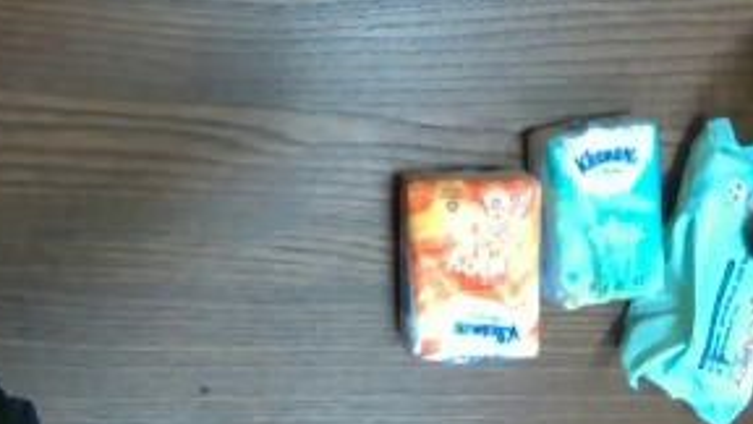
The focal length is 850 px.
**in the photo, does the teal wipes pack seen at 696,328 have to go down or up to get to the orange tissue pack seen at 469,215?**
up

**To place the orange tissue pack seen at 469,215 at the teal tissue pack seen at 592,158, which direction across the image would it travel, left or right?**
right

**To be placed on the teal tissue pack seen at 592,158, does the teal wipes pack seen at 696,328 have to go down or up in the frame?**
up

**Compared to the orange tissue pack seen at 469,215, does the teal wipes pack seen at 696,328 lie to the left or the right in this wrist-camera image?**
right

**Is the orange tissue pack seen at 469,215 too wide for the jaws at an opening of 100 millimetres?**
No.

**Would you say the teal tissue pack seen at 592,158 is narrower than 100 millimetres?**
Yes.

